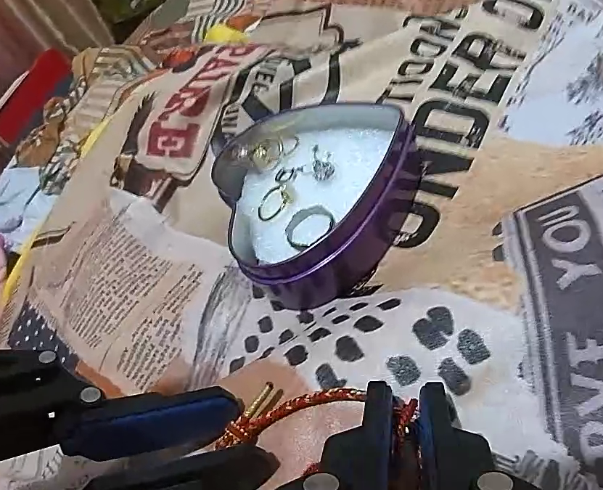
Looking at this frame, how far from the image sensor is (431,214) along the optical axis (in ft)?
0.645

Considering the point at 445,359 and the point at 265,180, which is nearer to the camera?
the point at 445,359

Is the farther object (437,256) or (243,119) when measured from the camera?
(243,119)

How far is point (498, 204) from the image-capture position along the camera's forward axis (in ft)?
0.584

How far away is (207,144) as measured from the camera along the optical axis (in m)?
0.288

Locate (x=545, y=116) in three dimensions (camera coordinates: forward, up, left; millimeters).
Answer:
(197, 69, -120)

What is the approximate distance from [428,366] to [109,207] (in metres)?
0.260

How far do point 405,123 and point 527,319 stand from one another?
0.110 metres

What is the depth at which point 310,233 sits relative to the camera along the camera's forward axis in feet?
0.617

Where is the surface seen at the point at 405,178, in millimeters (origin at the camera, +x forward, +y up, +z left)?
(194, 30, -45)

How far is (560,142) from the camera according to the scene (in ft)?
0.602

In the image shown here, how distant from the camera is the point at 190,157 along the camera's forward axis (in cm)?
29.3

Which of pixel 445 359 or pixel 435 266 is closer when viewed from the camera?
pixel 445 359

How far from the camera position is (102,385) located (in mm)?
204

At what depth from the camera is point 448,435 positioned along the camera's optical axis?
0.291 feet

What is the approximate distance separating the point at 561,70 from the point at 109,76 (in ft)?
2.804

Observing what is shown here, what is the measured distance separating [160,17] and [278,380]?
110.3 cm
